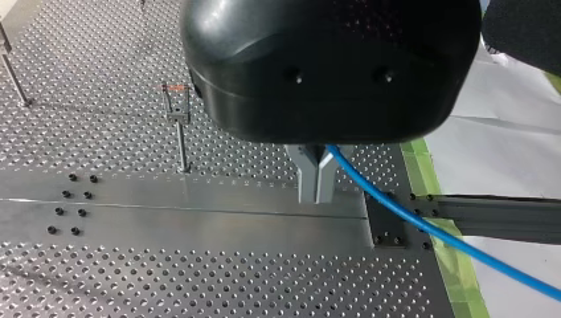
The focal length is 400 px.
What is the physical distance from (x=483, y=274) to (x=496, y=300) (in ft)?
0.124

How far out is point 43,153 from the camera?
62.7 centimetres

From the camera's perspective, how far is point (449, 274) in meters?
0.579

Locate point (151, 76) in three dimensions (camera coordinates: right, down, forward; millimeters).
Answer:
(-255, -182, 771)

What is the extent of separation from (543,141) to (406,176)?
321 millimetres

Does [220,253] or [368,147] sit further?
[368,147]

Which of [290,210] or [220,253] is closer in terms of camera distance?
[220,253]

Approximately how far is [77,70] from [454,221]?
2.360ft

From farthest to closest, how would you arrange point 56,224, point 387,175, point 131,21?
point 131,21, point 387,175, point 56,224

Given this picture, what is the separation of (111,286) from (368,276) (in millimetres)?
338

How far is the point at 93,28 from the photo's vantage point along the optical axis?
33.19 inches

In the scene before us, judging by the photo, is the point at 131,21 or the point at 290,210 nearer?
the point at 290,210

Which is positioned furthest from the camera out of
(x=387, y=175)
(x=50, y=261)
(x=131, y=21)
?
(x=131, y=21)

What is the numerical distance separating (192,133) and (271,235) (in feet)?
0.779

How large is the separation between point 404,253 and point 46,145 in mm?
575

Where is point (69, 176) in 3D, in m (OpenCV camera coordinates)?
(-0.322, 0.008, 0.603)

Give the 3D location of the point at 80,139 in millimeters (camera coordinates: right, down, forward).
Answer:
(-331, -51, 653)

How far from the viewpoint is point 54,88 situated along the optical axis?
719 millimetres

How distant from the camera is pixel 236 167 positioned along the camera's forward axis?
65.5cm

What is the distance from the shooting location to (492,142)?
2.523 ft

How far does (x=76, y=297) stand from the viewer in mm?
492

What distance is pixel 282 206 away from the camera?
2.022 feet

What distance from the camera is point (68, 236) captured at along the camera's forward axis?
1.782 ft
